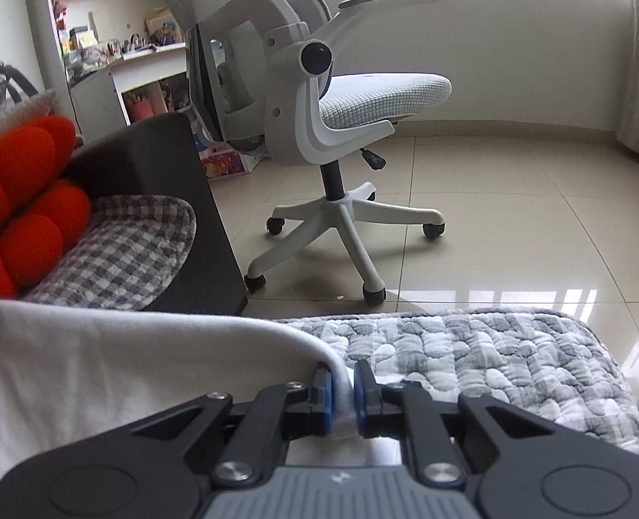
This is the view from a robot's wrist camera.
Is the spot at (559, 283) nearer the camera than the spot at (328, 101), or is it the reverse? The spot at (328, 101).
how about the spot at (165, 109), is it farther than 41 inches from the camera Yes.
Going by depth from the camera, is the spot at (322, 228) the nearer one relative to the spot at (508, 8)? Yes.
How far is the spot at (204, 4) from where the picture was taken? 20.5 inches.
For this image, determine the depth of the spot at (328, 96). 23.2 inches.
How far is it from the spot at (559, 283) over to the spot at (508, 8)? 58.8 inches.
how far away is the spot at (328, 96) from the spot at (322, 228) 16.5 inches.
